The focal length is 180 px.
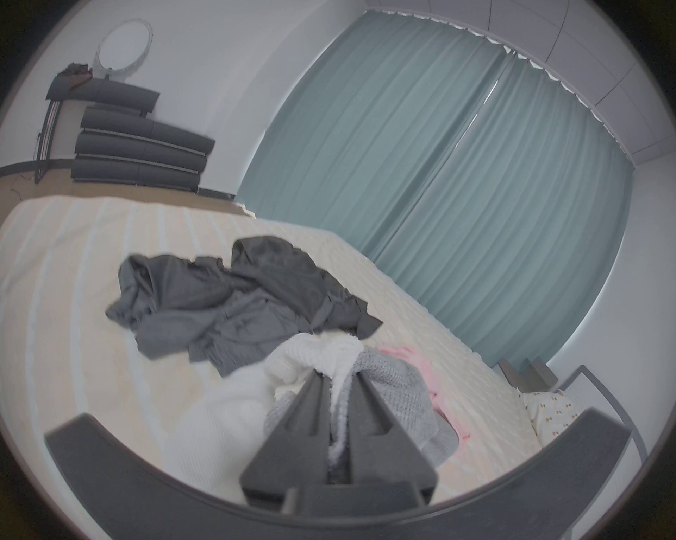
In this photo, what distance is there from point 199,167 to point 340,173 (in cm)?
133.4

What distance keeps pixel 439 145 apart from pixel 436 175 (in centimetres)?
22.9

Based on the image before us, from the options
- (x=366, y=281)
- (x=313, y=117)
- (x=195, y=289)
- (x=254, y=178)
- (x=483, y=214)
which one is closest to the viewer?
(x=195, y=289)

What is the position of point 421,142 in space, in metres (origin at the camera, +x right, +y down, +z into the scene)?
(0.586, -0.885, 1.040)

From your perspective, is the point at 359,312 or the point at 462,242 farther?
the point at 462,242

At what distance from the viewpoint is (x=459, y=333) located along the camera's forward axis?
43.37 inches

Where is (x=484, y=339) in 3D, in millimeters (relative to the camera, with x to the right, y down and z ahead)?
(1049, 495, 1029)

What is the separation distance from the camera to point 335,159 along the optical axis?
1316 mm

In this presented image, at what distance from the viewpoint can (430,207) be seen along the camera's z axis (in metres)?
1.092

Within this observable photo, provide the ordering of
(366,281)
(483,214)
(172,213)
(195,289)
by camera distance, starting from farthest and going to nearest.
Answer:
1. (483,214)
2. (366,281)
3. (172,213)
4. (195,289)

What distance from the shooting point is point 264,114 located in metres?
1.380

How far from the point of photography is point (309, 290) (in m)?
0.318

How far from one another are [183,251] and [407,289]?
1.224 metres

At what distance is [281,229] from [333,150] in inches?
39.84

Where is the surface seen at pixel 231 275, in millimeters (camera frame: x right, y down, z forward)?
(-149, 8, 235)

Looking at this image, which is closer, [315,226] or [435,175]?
[435,175]

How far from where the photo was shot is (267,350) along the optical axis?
249 millimetres

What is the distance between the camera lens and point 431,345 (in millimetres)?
597

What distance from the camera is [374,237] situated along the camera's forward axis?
126.5 centimetres

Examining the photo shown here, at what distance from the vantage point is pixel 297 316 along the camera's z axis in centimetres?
29.1

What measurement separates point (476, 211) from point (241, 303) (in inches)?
52.76

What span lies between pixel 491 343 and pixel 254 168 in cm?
264.0

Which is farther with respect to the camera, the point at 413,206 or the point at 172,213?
the point at 413,206
